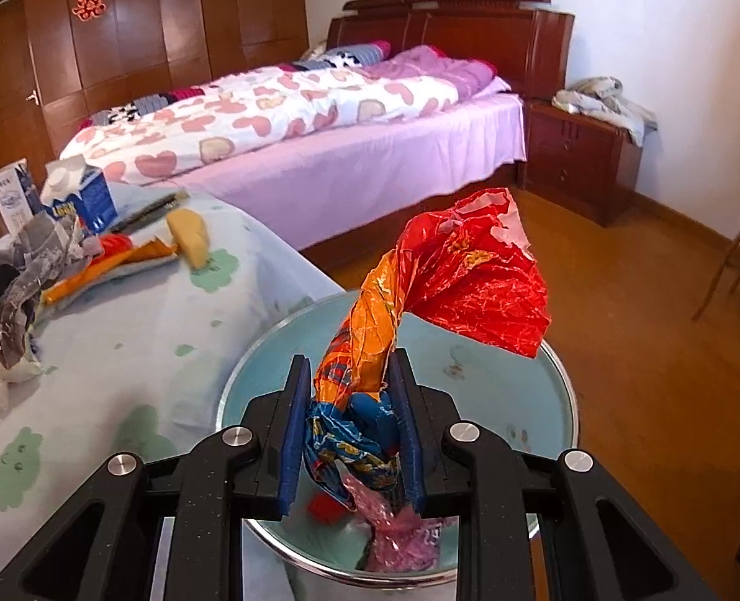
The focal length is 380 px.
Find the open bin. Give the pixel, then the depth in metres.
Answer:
(505, 394), 0.289 metres

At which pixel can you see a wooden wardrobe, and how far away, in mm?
[131,4], 1987 mm

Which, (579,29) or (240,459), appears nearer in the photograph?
(240,459)

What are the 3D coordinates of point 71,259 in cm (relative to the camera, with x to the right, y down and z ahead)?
(-12.6, -1.5, 12.5)

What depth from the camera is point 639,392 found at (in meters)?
0.850

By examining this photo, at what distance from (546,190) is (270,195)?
133.3 centimetres

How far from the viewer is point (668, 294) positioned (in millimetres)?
1127

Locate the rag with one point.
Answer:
(34,277)

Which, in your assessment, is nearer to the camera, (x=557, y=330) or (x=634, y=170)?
(x=557, y=330)

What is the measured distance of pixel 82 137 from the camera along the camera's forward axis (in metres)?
1.062

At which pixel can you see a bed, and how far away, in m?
[321,140], 1.125 m

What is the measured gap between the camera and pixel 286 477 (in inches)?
2.81

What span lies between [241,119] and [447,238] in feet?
3.639

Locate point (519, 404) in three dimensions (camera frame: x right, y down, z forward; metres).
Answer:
(0.115, 0.081, 0.273)

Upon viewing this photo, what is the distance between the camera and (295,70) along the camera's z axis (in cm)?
183.4

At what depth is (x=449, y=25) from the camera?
1775 mm

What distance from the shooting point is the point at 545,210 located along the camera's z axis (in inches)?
64.17

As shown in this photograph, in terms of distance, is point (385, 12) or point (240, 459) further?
point (385, 12)

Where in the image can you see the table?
[131,369]

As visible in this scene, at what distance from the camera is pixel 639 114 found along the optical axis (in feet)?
4.223

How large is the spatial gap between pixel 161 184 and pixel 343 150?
55.9cm

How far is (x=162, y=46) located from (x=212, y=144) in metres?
2.582
